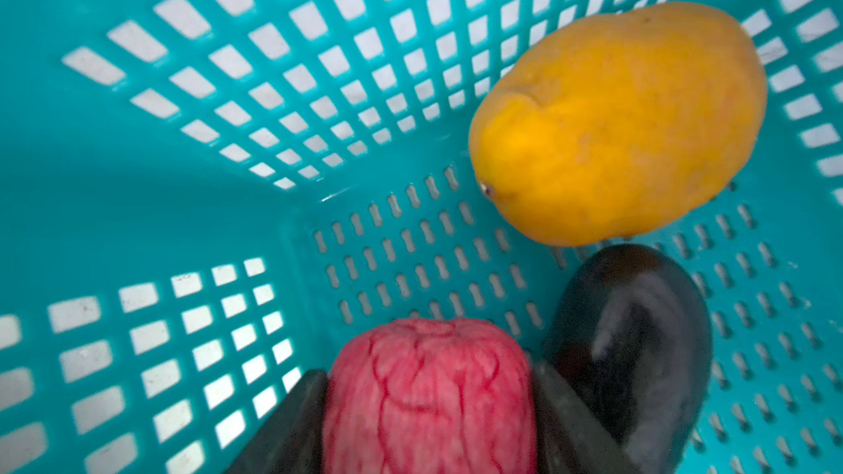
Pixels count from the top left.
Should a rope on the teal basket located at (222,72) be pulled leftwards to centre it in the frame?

no

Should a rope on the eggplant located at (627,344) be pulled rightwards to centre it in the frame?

no

